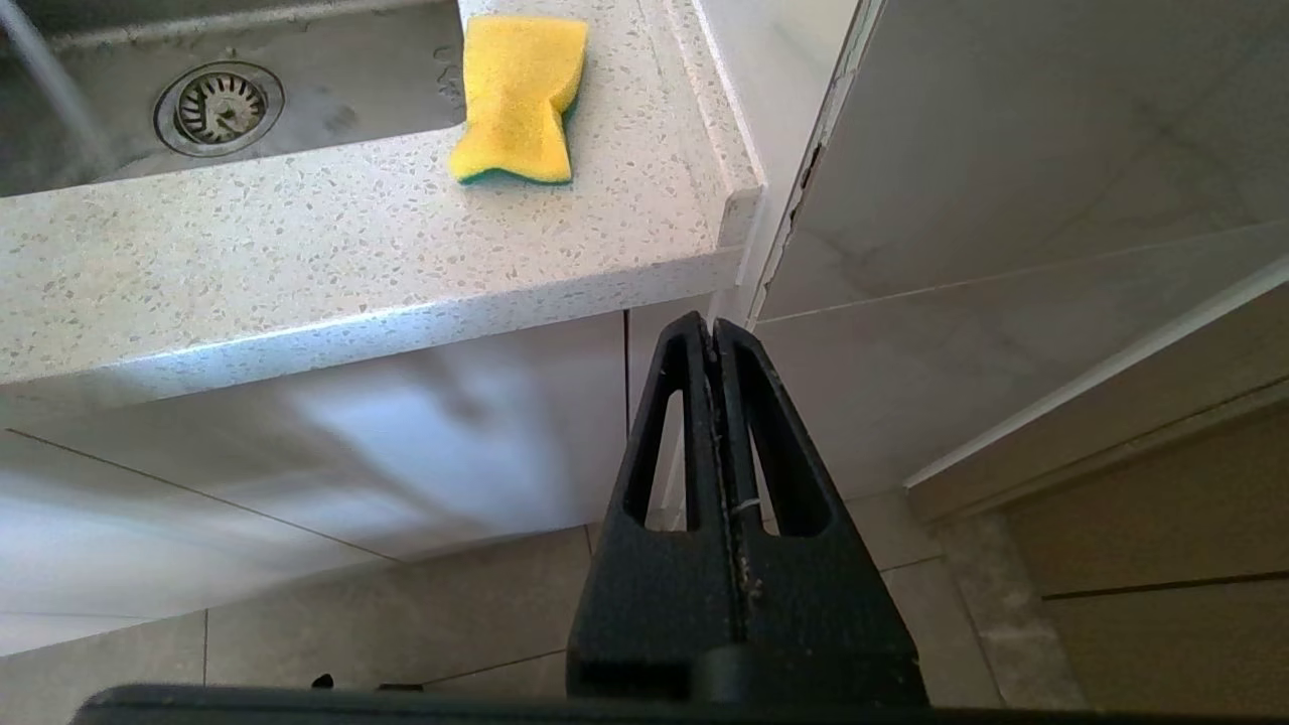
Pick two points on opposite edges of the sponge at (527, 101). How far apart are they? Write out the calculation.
Real size ≈ 5.5 cm
Edge pixels: (464, 94), (571, 107)
Size in the image = √((571 − 464)² + (107 − 94)²) = 108 px
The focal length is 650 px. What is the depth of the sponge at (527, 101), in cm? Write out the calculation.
Distance = focal length × real size / size in the image = 650 × 5.5 / 108 = 33.1 cm
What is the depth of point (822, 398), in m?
0.55
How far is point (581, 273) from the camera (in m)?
0.31
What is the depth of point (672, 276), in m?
0.33
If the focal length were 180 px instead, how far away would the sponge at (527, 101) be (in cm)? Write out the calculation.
Distance = focal length × real size / size in the image = 180 × 5.5 / 108 = 9.2 cm
